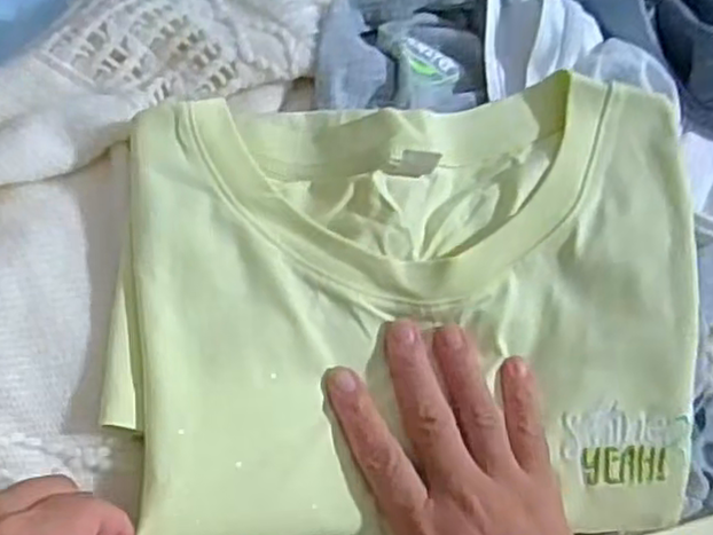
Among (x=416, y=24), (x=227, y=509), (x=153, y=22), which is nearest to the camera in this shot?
(x=227, y=509)

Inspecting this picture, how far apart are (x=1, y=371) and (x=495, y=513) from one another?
222 mm

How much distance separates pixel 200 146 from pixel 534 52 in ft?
0.609

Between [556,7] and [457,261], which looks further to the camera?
[556,7]

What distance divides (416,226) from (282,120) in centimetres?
8.7

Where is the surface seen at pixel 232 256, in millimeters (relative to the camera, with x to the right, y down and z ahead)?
(-58, -5, 357)

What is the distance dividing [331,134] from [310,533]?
0.623 feet

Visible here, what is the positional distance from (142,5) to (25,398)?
8.59 inches

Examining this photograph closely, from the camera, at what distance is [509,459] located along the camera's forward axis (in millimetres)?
353

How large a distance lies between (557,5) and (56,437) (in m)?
0.334

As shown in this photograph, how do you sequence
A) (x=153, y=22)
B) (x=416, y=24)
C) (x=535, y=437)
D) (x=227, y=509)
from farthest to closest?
(x=416, y=24), (x=153, y=22), (x=535, y=437), (x=227, y=509)

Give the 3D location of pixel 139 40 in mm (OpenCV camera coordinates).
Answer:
(-114, -116, 408)

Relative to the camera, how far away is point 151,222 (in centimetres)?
35.1

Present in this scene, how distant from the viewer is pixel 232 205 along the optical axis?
1.200 ft

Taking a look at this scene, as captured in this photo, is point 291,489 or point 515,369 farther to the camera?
point 515,369

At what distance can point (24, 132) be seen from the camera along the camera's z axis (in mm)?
367

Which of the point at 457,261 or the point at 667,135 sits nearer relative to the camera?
the point at 457,261

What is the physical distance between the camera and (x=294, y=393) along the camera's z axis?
0.348 metres

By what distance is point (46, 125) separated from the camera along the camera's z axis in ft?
1.222

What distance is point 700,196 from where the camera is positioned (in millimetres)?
449

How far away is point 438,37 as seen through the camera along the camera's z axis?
45.8 cm

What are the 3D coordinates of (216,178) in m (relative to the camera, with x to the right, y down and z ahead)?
(-0.067, -0.041, 0.368)

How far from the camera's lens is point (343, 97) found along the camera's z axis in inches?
16.24
